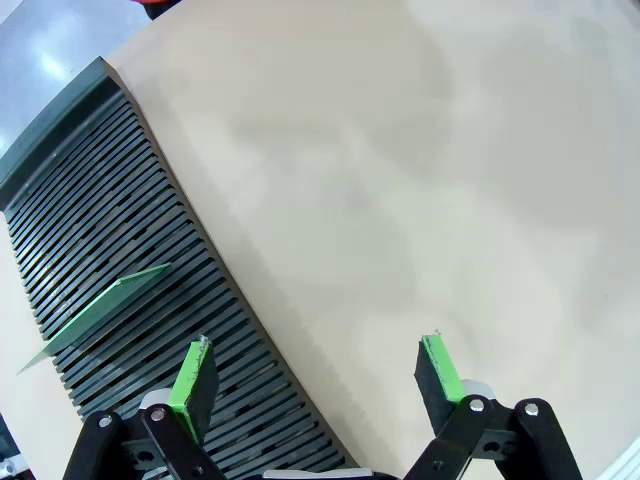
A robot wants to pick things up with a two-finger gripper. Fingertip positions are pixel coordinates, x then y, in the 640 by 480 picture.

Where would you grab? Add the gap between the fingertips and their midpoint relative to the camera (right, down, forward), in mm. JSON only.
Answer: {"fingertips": [[86, 302], [105, 335]], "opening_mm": 29, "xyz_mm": [-158, 52, 219]}

